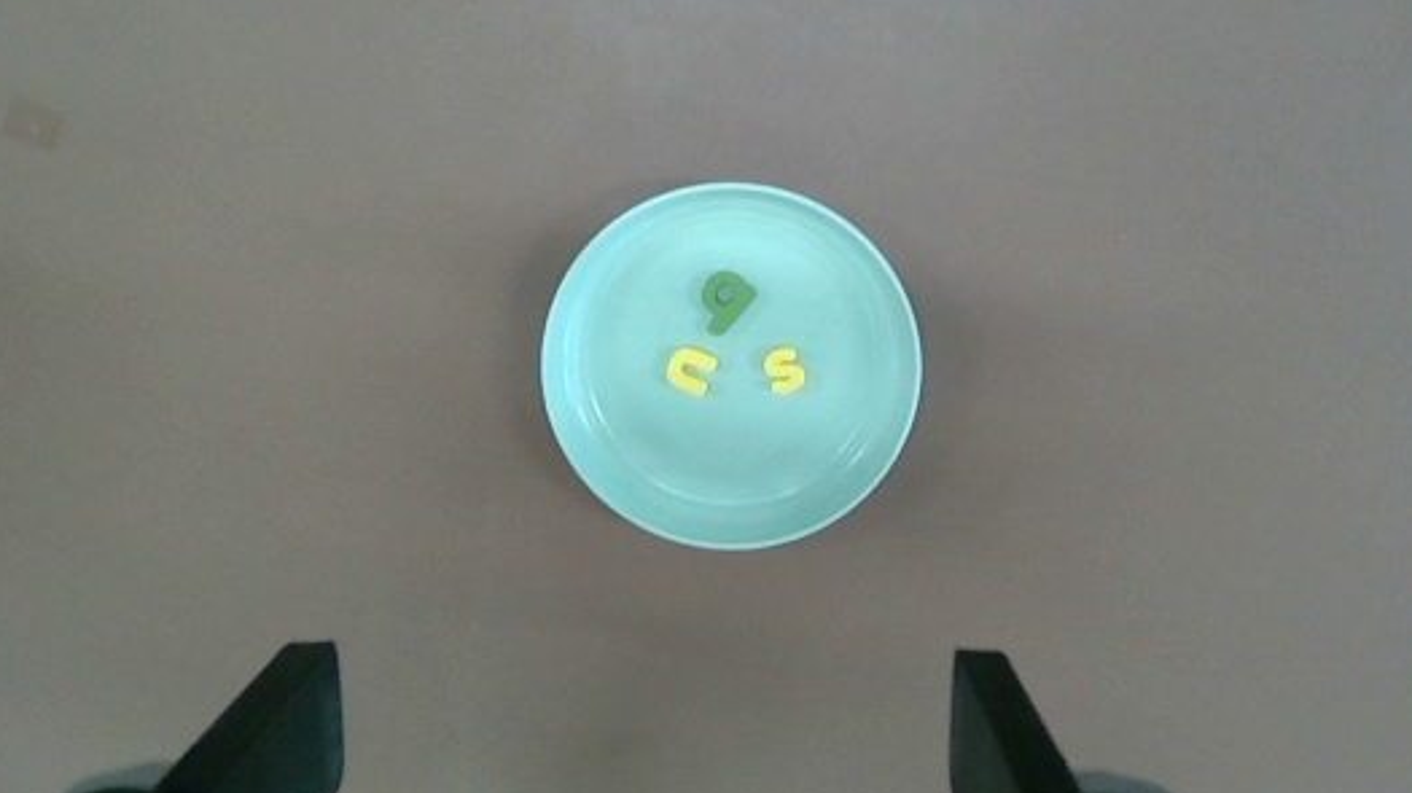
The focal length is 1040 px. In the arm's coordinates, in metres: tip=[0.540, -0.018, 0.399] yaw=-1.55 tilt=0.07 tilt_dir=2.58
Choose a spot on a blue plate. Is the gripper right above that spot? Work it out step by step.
Blue plate: at (732, 345)
Going straight down, the gripper lands at: (724, 282)
Gap right in the picture: about 0.004 m
Gap up in the picture: about -0.035 m
Picture right, in the arm's axes = (cos(yaw), sin(yaw)) = (cos(-1.55), sin(-1.55)) = (0.021, -1.000)
Picture up, in the arm's axes = (-sin(yaw), cos(yaw)) = (1.000, 0.021)
Move = gap right * picture right + gap up * picture up = 0.004 * (0.021, -1.000) + (-0.035) * (1.000, 0.021) = (-0.035, -0.005) m
New position = tip + move = (0.540, -0.018) + (-0.035, -0.005) = (0.505, -0.023) m
Distance to move = sqrt((-0.035)^2 + (-0.005)^2) = 0.035 m
Lined up (within 0.02 m)? 0.035 >= 0.02, so no
